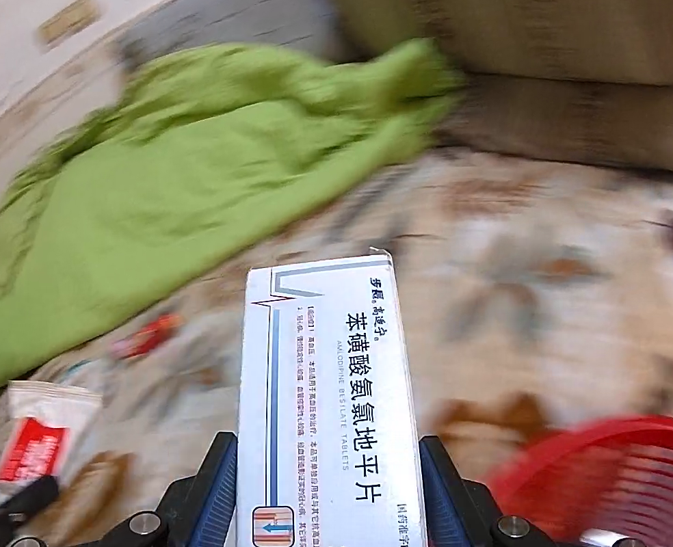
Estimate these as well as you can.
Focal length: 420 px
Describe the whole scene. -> A gripper holds a white box with Chinese writing above a surface covered in patterned beige fabric. A crumpled green cloth lies behind it, with a white-and-red packet on the left and part of a red basket on the right. The background is blurred.
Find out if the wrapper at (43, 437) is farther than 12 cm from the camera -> yes
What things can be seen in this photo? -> White medicine box, green cloth, patterned fabric, red plastic basket, small packets, gripper
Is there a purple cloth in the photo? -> No, there is no purple cloth in view.
